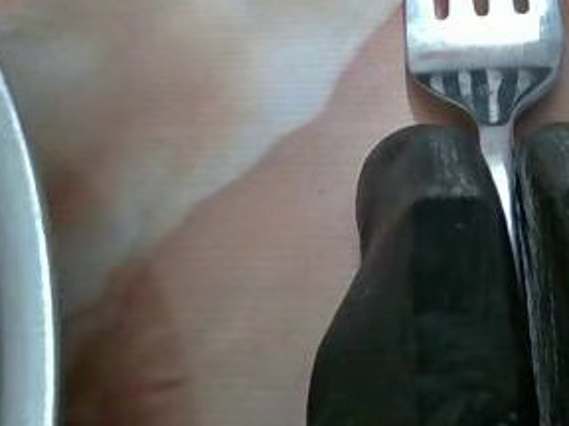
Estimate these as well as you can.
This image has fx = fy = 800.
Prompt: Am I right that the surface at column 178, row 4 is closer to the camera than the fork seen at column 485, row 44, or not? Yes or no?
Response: No

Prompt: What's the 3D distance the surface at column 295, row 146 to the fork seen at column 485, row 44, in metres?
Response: 0.031 m

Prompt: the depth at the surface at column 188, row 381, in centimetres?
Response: 10.0 cm

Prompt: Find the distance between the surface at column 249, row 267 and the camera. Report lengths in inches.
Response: 4.2 in

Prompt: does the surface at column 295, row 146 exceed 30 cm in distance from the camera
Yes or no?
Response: No

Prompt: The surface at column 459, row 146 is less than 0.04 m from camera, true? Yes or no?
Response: No

